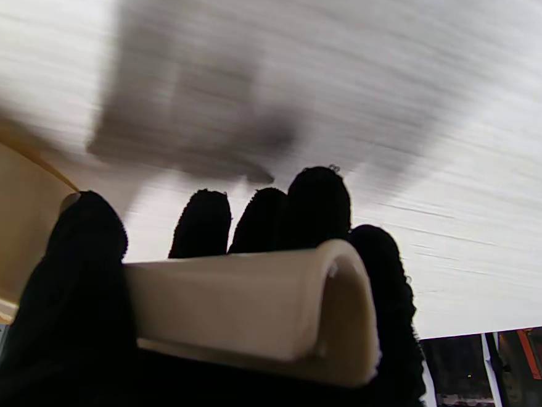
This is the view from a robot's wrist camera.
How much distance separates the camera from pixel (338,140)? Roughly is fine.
Estimated at 11 centimetres.
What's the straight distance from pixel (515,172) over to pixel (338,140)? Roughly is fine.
They're about 7 centimetres apart.
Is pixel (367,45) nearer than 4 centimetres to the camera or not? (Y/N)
N
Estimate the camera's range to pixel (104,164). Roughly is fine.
That's 13 centimetres.
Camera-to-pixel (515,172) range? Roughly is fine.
Close to 13 centimetres.
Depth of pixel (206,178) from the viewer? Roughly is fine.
13 centimetres from the camera.
